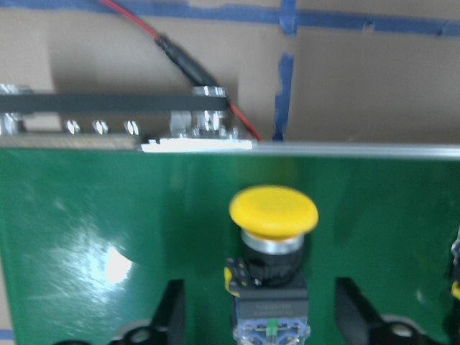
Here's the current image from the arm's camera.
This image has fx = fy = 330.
Q1. lateral offset of the yellow button at (274, 212) from the gripper fingers? Measure in millimetres.
A1. Right 7 millimetres.

Q2. Figure out if the end effector must move up or down in its own image frame to point at the yellow button at (274, 212).
A2. Up.

